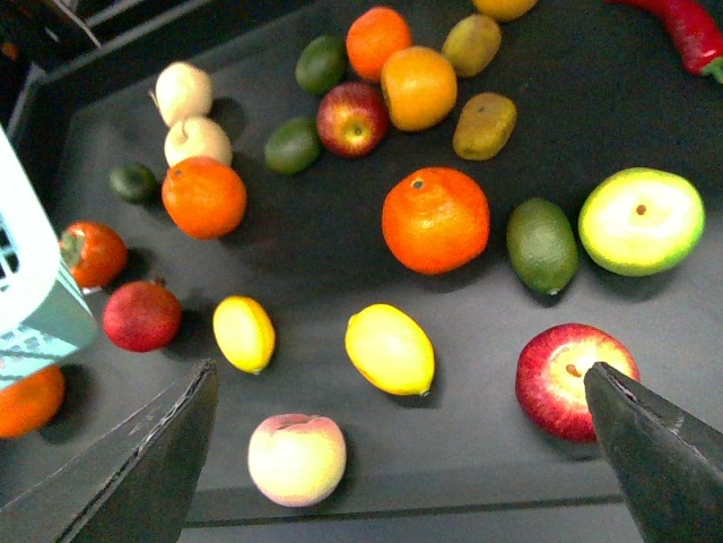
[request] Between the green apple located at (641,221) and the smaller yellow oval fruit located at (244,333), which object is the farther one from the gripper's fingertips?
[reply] the smaller yellow oval fruit
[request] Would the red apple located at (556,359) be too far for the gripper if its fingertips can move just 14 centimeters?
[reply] yes
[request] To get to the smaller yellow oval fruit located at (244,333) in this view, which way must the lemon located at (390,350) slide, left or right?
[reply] left
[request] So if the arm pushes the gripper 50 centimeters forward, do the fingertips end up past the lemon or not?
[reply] yes
